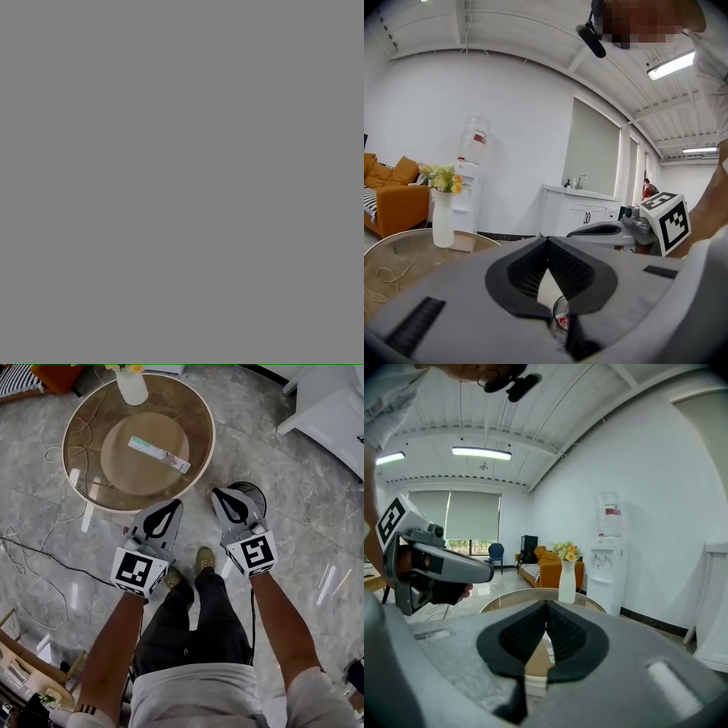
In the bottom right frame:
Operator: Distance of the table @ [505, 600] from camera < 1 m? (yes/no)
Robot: yes
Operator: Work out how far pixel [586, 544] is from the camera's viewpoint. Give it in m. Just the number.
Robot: 1.54
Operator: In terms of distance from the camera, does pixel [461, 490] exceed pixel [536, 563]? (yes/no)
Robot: yes
